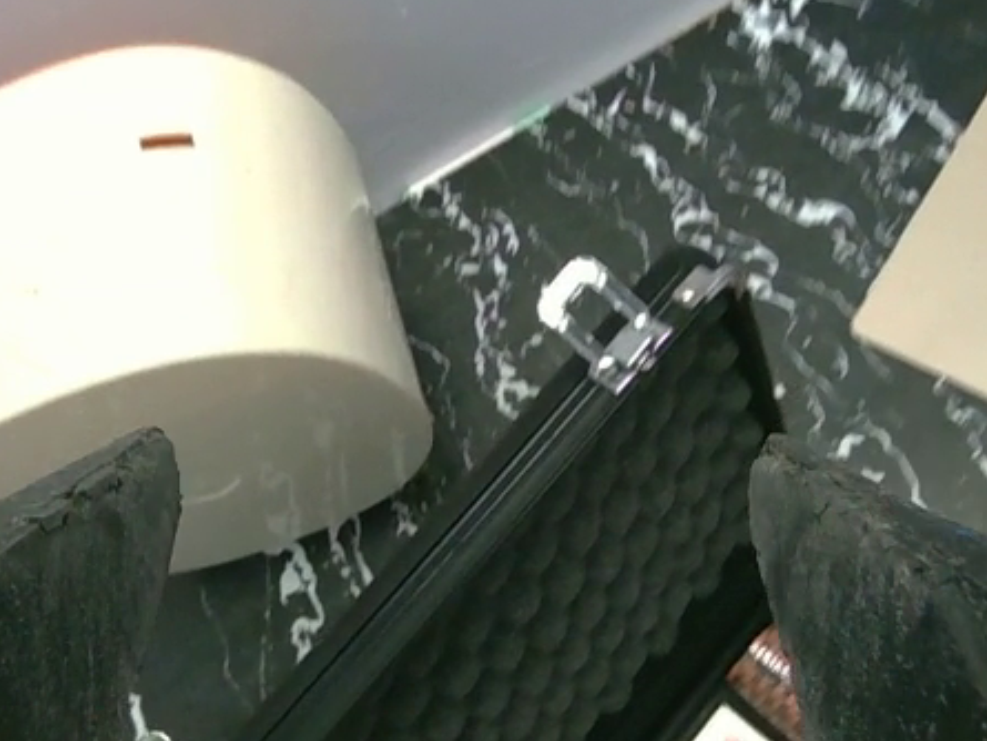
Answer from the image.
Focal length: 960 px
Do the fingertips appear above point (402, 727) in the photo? yes
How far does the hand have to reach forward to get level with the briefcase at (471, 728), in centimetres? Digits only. 3.7
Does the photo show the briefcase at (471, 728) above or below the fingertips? below
